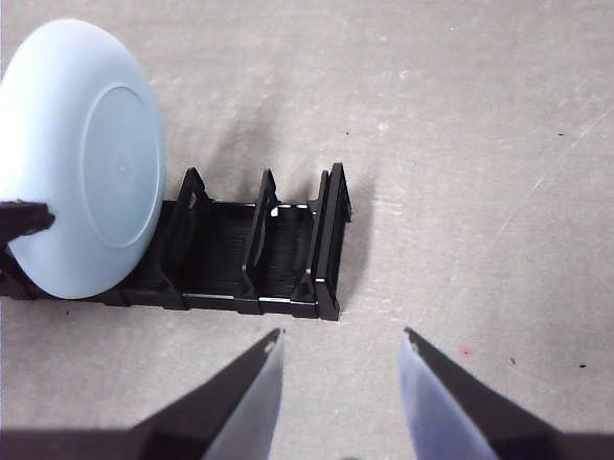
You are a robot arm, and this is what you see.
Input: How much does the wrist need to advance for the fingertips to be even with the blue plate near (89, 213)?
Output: 200 millimeters
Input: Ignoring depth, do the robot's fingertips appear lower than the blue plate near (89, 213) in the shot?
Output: yes
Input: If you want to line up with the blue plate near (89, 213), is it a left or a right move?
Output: left
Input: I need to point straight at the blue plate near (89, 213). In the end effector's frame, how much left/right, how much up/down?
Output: left: 170 millimeters and down: 20 millimeters
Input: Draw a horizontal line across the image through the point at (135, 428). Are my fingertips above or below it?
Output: above
